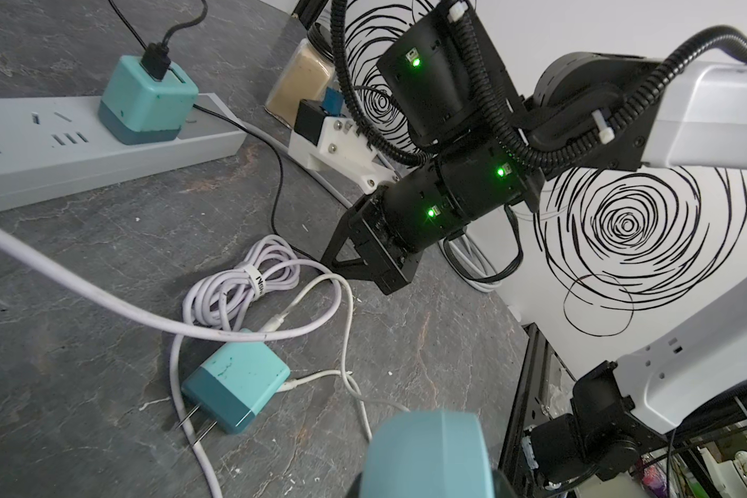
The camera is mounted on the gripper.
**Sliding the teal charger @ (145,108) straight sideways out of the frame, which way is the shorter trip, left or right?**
Left

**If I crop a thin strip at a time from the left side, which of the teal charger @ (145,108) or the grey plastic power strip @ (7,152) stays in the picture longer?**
The teal charger

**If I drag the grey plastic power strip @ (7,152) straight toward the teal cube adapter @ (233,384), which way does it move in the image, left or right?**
Right

